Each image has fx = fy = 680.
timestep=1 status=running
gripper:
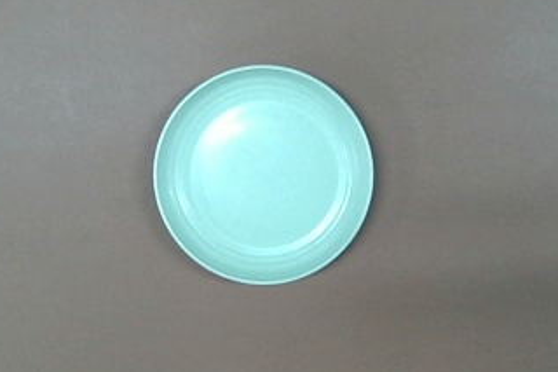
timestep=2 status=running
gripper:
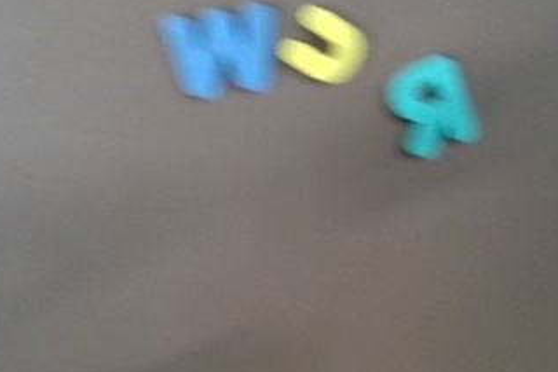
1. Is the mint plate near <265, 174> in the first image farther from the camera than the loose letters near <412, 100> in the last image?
Yes
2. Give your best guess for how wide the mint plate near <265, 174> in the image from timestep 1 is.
0.201 meters
